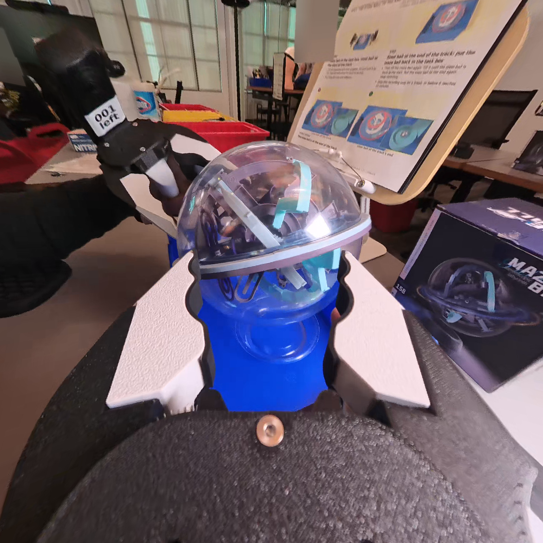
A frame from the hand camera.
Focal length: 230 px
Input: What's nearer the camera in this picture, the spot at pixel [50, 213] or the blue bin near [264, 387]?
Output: blue bin near [264, 387]
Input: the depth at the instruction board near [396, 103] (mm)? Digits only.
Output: 332
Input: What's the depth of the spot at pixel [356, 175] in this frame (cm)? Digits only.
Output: 37.1
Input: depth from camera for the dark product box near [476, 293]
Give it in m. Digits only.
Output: 0.268
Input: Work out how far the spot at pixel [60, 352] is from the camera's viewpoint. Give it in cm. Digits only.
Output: 28.7
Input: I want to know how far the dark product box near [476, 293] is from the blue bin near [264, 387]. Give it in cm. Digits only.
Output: 27.1
